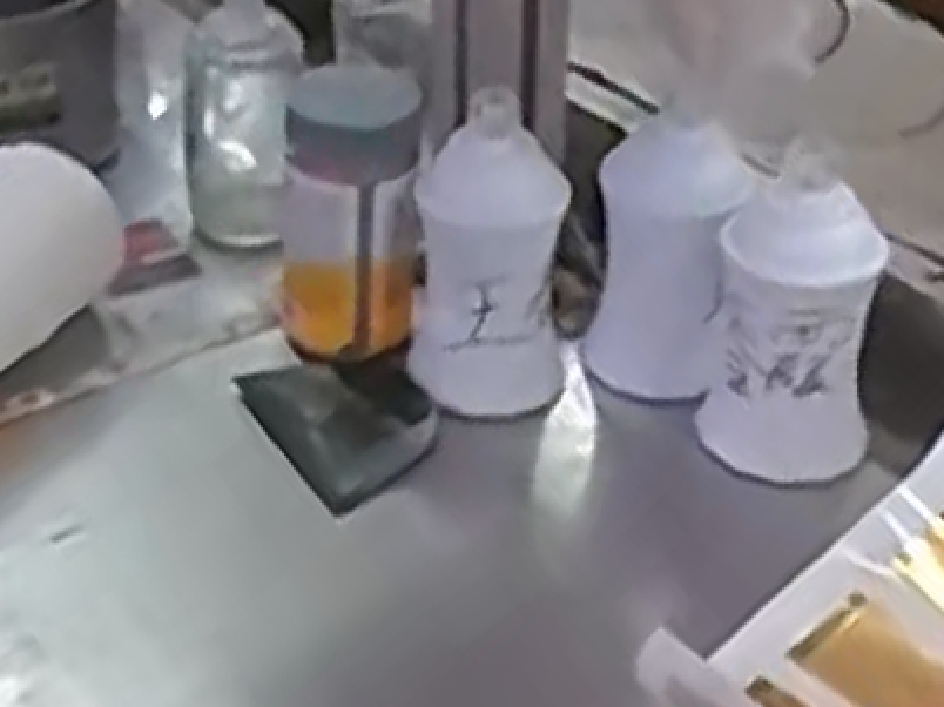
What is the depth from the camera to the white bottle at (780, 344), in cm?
60.3
